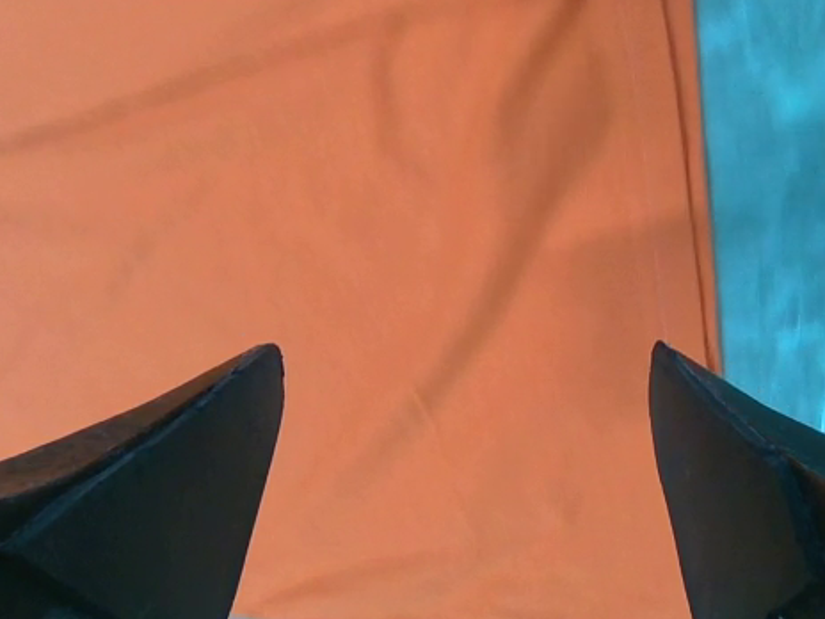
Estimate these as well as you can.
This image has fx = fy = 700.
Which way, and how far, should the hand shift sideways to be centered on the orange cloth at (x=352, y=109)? Left by 4.1 centimeters
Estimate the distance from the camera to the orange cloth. Roughly 23.5 centimeters
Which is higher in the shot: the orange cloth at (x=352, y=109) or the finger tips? The orange cloth at (x=352, y=109)
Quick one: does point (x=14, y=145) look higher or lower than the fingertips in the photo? Higher
